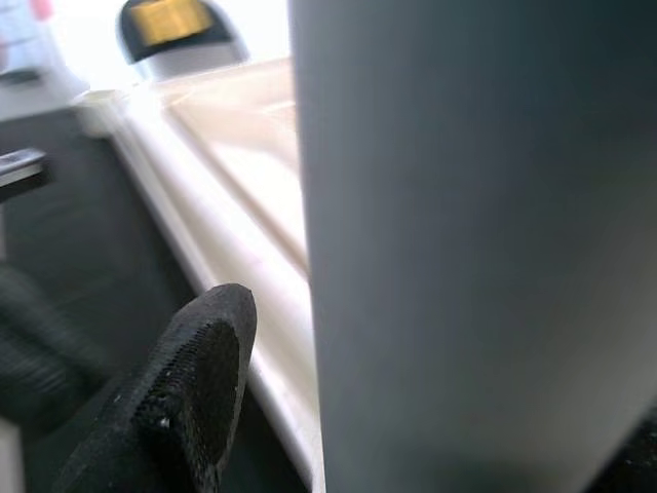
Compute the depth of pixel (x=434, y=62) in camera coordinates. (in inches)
The camera sees pixel (x=434, y=62) at a depth of 1.4 inches.

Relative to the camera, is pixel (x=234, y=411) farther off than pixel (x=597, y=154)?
Yes

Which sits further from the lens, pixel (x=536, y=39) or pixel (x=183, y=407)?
Of pixel (x=183, y=407) and pixel (x=536, y=39), the one sitting further away is pixel (x=183, y=407).

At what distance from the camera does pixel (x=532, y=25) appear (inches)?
The picture puts pixel (x=532, y=25) at a depth of 1.2 inches.

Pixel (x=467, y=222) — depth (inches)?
The camera's distance to pixel (x=467, y=222) comes out to 1.6 inches.

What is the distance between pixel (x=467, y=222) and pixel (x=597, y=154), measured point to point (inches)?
The estimated distance from pixel (x=597, y=154) to pixel (x=467, y=222) is 0.5 inches.

